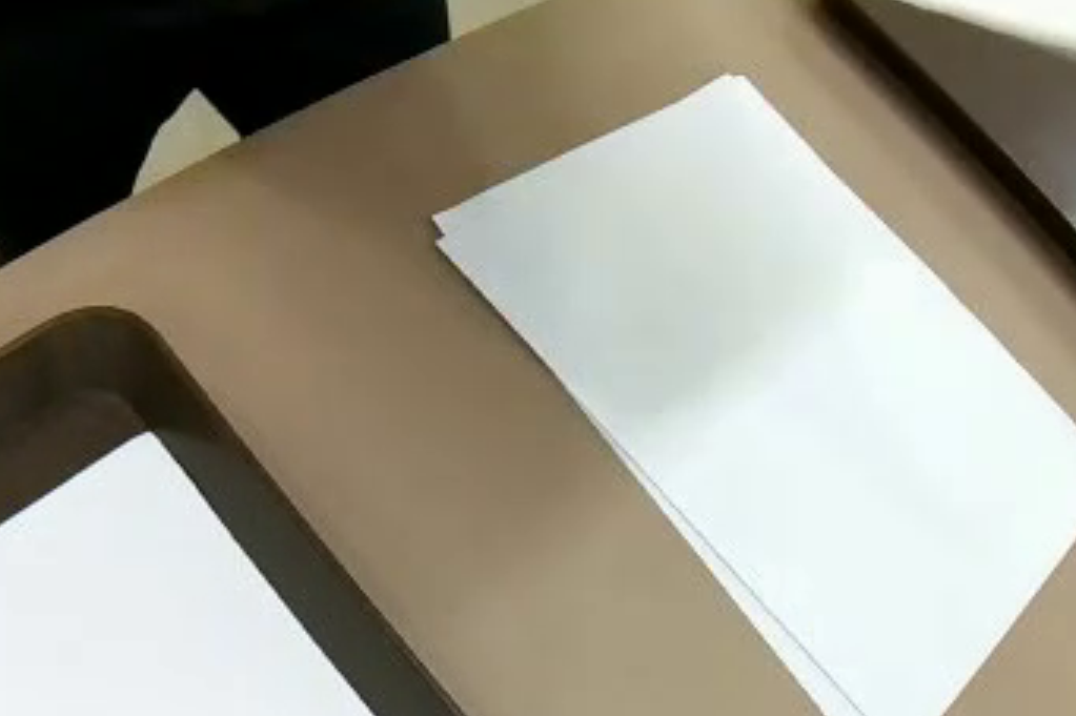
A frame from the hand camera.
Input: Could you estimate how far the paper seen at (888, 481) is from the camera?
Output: Approx. 50 centimetres
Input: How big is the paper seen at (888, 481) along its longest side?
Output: Approx. 30 centimetres
